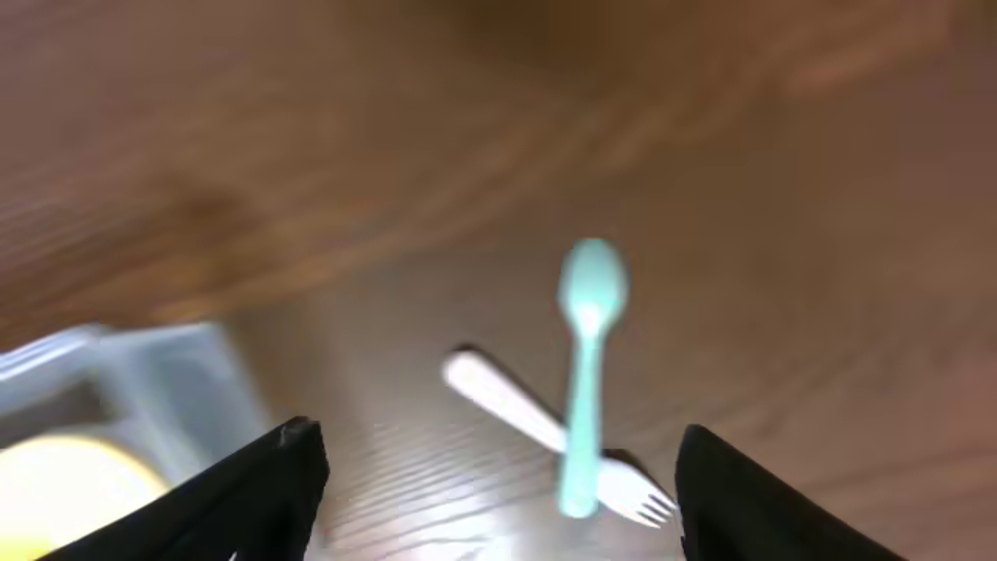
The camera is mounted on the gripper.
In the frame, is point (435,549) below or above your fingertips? In the frame, point (435,549) is below the fingertips.
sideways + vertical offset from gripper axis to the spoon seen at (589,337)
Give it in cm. The alignment correction needed for the spoon seen at (589,337) in the tool frame is 5.4 centimeters right and 8.1 centimeters down.
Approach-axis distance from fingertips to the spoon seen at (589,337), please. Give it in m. Along the gripper's pointing direction, the spoon seen at (589,337) lies ahead of the fingertips by 0.180 meters.
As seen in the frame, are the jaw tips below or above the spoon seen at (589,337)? The jaw tips appear below the spoon seen at (589,337) in the frame.
